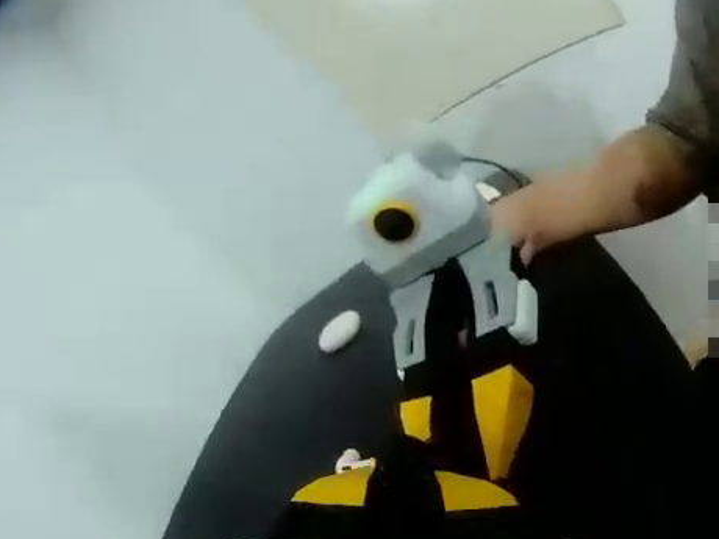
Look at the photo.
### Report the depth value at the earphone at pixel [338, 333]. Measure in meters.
Depth: 0.398 m.

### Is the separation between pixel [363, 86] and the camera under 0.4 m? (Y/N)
N.

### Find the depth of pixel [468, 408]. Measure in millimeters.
That's 137 mm.

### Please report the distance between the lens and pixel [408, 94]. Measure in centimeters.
The camera is 55.3 cm from pixel [408, 94].

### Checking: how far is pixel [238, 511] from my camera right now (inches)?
10.2 in from the camera.

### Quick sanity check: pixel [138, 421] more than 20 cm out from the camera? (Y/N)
Y.

